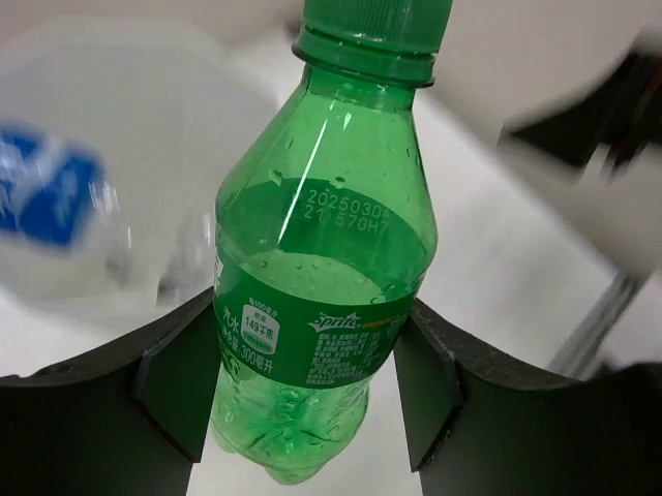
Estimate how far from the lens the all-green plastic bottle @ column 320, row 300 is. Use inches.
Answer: 3.7 in
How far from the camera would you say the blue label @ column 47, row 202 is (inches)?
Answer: 8.4 in
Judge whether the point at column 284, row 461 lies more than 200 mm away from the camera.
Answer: no
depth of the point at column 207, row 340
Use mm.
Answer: 123 mm
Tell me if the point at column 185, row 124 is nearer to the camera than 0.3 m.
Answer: no
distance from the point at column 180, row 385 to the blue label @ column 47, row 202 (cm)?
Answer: 17.0 cm
